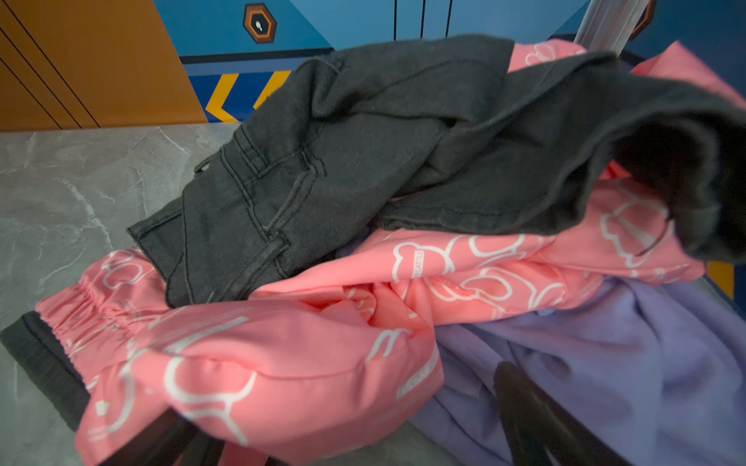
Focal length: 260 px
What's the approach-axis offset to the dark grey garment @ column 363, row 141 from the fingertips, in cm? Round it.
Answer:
12 cm or so.
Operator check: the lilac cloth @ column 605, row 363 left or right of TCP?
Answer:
Right, I think.
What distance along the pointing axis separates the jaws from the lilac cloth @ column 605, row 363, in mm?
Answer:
15 mm in the pointing direction.
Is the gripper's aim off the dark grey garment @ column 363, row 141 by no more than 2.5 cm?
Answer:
no
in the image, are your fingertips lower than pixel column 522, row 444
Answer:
No.
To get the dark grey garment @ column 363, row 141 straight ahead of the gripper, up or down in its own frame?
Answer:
It's up.
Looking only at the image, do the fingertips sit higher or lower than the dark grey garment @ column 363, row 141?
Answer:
The fingertips are lower in the image.
